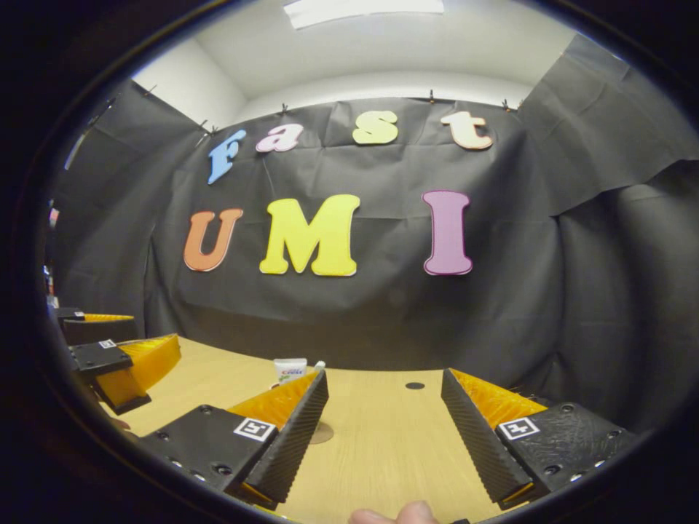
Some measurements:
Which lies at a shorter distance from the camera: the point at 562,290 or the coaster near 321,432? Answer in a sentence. That would be the coaster near 321,432.
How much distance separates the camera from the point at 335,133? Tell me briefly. Roughly 94.8 cm.
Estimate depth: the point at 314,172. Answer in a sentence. It's about 92.2 cm away.
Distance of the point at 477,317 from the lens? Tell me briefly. About 62.8 cm from the camera.
